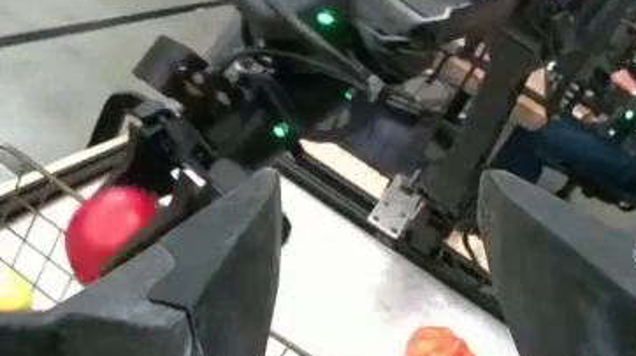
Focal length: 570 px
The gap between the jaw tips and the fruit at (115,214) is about 29.4 centimeters.
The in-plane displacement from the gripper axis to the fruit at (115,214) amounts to 14.6 centimeters to the left and 13.5 centimeters down.
